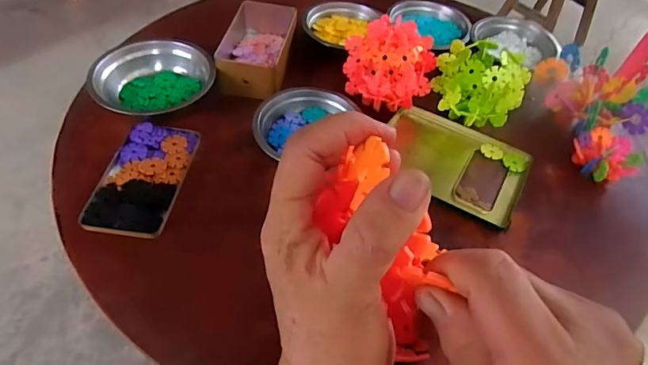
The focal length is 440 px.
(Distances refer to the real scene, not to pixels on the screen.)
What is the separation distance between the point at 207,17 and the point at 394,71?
0.407m

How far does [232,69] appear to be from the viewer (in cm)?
61.7

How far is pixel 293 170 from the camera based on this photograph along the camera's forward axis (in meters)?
0.182

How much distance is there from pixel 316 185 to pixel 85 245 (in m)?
0.387

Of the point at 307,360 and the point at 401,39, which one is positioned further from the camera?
the point at 401,39

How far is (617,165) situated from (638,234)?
100mm

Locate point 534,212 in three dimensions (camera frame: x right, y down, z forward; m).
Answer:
(0.267, 0.038, 0.558)

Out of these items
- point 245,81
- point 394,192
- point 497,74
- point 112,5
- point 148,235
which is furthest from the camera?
point 112,5

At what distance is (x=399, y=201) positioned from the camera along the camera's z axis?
15.3cm

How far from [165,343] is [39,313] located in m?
0.701

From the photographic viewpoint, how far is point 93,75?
22.97 inches

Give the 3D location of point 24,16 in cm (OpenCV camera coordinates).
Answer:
(-107.5, -59.7, 158.0)

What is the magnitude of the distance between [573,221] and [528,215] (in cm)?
5.1

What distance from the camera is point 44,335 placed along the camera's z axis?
916 mm

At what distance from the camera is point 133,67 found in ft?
2.034

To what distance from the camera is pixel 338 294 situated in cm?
15.6

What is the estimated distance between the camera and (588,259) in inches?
19.69

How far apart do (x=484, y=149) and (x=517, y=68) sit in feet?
0.367

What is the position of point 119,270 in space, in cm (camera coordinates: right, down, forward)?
(-21.4, 9.2, 46.0)

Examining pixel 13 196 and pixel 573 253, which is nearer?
pixel 573 253

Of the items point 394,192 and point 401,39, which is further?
point 401,39

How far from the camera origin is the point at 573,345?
0.450 feet

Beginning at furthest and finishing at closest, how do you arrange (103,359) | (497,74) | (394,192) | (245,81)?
1. (103,359)
2. (245,81)
3. (497,74)
4. (394,192)
